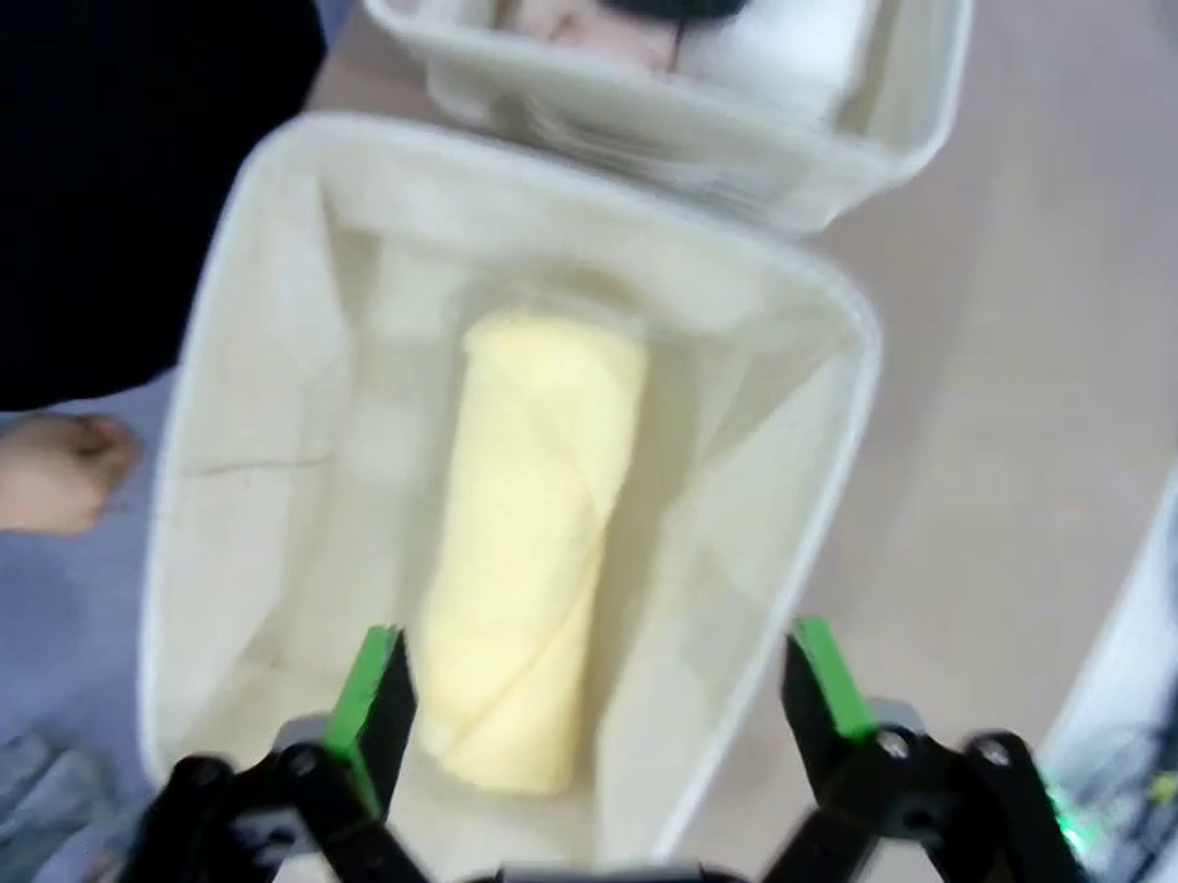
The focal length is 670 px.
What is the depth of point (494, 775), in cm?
29.1
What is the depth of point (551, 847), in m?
0.274
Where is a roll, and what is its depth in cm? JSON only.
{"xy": [523, 552], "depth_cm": 27.1}
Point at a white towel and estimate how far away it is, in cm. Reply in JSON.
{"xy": [792, 46], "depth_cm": 22.4}
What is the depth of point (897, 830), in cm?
8.3
